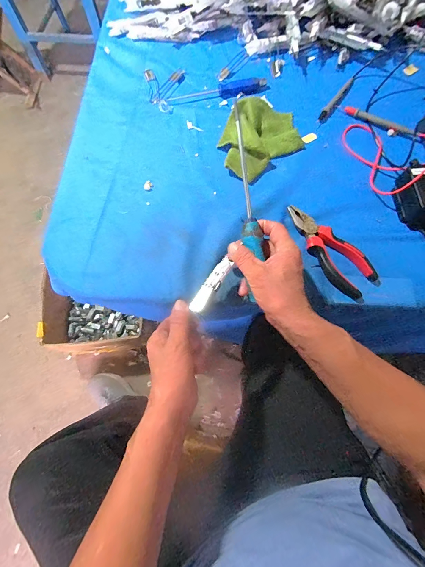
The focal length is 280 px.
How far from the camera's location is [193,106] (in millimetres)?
519

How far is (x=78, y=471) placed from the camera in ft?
1.606

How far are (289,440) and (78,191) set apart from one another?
1.745ft

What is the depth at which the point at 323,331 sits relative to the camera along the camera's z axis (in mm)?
310

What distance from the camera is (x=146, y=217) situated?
448 millimetres

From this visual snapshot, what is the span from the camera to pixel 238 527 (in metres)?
0.361

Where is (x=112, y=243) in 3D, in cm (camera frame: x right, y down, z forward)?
(-15.1, -6.1, 43.2)

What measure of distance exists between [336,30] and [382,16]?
0.078m

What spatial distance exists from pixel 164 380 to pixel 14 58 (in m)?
1.798

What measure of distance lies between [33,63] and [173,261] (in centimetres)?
162.9

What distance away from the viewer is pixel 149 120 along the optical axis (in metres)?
0.510

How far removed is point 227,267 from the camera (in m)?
0.368

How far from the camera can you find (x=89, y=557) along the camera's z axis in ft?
0.796

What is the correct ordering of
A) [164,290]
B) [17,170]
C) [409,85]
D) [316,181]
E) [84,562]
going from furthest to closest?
[17,170] → [409,85] → [316,181] → [164,290] → [84,562]

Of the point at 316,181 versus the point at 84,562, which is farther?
the point at 316,181

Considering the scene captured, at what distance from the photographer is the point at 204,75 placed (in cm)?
54.5

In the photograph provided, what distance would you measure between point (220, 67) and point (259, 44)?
87 mm

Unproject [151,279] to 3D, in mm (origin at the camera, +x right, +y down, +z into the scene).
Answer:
(-88, -5, 411)

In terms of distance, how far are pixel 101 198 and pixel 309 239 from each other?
33.0 centimetres

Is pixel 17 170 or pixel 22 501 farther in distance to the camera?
pixel 17 170

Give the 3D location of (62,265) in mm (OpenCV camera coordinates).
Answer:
(-221, -26, 419)

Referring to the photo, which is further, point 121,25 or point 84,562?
point 121,25

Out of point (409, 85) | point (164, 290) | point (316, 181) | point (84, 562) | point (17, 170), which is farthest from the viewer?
point (17, 170)
